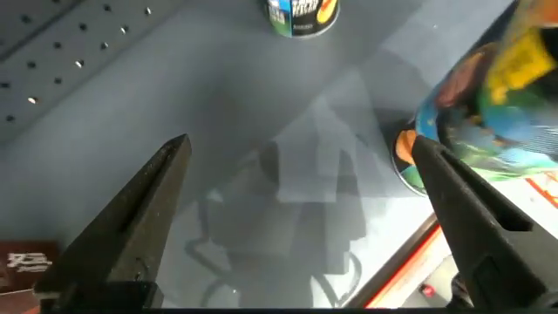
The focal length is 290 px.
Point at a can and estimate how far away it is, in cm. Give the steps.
Location: (301, 17)
Edges: (269, 19), (336, 19)
Size in pixels = 336 - 269 = 67 px
Physical size ≈ 5.6 cm
Depth = focal length * physical size / size in pixels = 290 * 5.6 / 67 = 24.2 cm
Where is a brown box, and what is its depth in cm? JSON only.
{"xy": [28, 256], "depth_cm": 18.6}
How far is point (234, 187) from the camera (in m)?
0.211
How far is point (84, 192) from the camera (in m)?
0.220
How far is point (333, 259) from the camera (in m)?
0.191
